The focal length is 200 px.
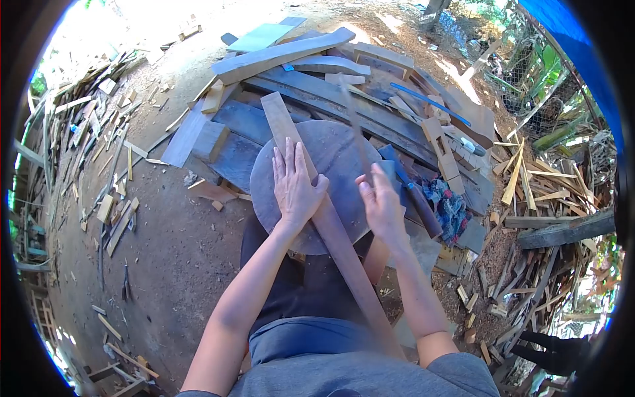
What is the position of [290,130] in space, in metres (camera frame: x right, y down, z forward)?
(-0.062, -0.148, 0.417)

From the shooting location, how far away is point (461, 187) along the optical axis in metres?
0.447

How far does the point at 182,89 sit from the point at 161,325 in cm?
187.9

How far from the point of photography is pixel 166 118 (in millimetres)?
1258

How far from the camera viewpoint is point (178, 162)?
1.442 ft

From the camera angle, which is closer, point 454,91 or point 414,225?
point 414,225

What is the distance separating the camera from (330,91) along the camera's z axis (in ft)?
1.691

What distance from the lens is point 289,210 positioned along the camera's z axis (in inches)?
14.14

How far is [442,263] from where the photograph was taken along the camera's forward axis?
19.09 inches

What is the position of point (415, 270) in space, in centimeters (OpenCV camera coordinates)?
(15.7, 11.7, 29.3)

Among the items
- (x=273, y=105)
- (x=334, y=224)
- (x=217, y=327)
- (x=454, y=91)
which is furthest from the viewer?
(x=454, y=91)

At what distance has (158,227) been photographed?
1.038 metres

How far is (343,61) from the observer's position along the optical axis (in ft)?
1.853

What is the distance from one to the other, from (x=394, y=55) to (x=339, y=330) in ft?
2.630

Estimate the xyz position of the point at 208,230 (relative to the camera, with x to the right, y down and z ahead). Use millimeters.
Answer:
(-656, 187, 1064)

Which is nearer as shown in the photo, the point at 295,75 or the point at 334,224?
the point at 334,224

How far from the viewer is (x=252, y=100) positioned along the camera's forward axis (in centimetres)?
53.8

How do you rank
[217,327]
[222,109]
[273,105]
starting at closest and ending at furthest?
[217,327] → [273,105] → [222,109]

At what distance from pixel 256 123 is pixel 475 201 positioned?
2.093ft

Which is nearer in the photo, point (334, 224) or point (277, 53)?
point (334, 224)

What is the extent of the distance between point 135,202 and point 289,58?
4.590ft

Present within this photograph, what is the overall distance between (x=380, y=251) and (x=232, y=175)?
38.2cm

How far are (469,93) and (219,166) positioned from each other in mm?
2263
